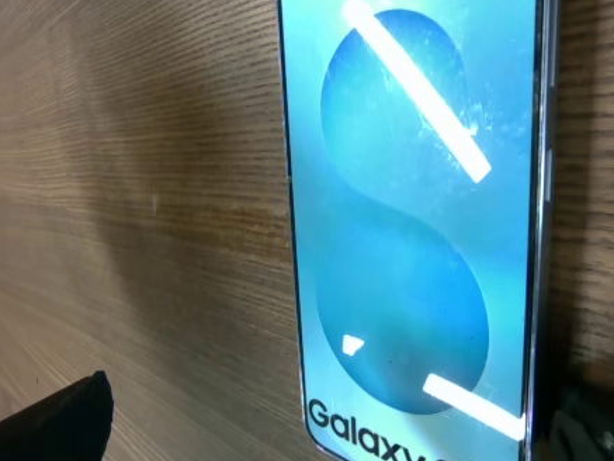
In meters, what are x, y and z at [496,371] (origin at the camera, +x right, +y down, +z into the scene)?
(0.040, 0.030, 0.093)

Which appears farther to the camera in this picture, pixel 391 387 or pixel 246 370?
pixel 246 370

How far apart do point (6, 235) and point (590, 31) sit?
443 millimetres

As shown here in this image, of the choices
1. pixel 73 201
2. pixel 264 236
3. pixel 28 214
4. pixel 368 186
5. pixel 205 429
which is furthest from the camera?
pixel 28 214

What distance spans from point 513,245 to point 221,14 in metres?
0.119

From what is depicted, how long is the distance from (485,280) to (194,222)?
0.122 m

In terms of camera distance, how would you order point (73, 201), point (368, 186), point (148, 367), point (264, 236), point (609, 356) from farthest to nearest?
point (73, 201) → point (148, 367) → point (264, 236) → point (368, 186) → point (609, 356)

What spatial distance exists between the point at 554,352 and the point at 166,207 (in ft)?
0.512

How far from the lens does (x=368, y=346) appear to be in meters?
0.117

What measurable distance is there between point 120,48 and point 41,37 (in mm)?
98

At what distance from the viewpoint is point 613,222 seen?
0.081m

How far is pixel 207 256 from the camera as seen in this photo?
0.591 feet

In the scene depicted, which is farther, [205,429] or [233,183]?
[205,429]

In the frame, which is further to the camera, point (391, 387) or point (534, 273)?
point (391, 387)

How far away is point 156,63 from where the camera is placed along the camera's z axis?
0.598 ft

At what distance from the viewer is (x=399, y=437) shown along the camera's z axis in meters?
0.115

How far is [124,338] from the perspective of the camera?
0.830 feet

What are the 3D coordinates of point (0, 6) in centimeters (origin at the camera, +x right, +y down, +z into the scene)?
(-19.9, -14.6, 30.6)

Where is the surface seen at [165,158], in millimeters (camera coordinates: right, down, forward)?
(-58, -30, 190)

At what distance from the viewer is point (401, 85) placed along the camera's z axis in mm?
97

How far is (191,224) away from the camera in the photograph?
18.4 centimetres

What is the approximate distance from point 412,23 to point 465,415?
0.086 metres

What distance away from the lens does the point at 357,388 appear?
12.3cm
